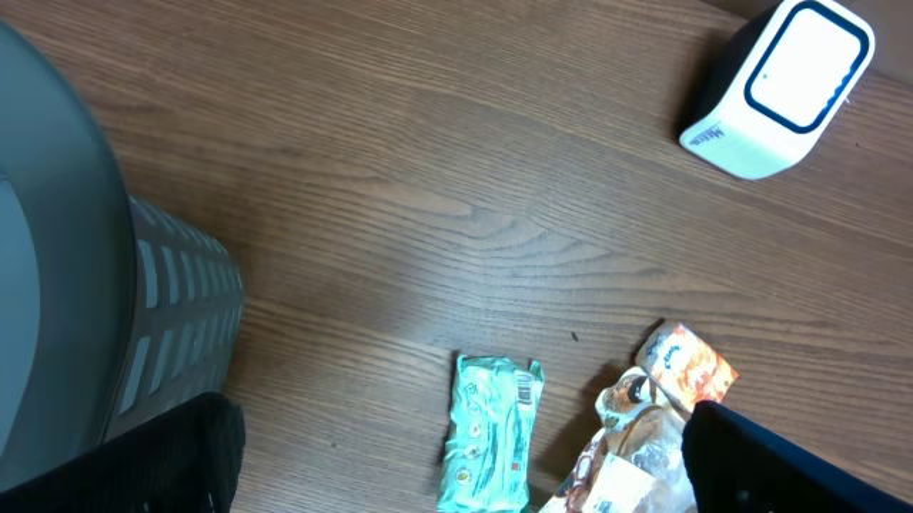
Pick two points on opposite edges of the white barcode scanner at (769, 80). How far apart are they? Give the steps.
Real size ≈ 10.2 cm
Opposite edges: (725, 51), (829, 121)
Apparent size = √((829 − 725)² + (121 − 51)²) = 125 px
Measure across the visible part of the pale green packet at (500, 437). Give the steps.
Real size ≈ 6.2 cm
Opposite edges: (451, 431), (529, 441)
Apparent size = √((529 − 451)² + (441 − 431)²) = 79 px
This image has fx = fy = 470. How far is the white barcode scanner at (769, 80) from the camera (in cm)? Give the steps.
Depth = focal length × real size / apparent size = 470 × 10.2 / 125 = 38.4 cm
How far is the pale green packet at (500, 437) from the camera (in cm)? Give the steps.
Depth = focal length × real size / apparent size = 470 × 6.2 / 79 = 36.9 cm
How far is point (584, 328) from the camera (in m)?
0.408
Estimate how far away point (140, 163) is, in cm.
35.7
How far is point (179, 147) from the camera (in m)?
0.362
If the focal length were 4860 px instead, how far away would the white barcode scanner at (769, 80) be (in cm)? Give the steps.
Depth = focal length × real size / apparent size = 4860 × 10.2 / 125 = 396.6 cm
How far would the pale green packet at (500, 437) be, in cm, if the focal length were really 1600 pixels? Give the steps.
Depth = focal length × real size / apparent size = 1600 × 6.2 / 79 = 125.6 cm
